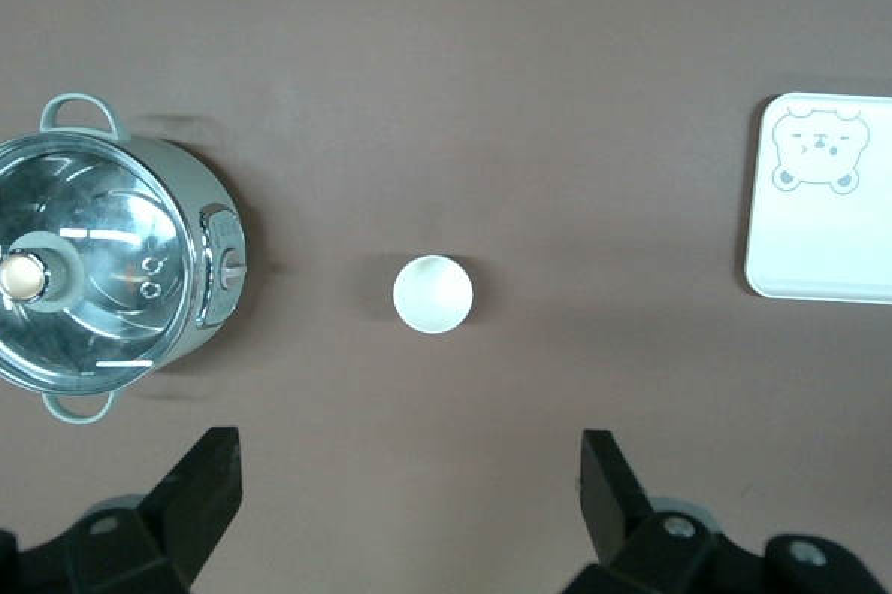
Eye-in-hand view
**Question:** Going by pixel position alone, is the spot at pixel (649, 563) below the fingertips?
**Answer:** yes

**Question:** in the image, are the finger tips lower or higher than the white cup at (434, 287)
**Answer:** lower

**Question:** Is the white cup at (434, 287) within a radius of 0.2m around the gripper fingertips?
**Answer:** no

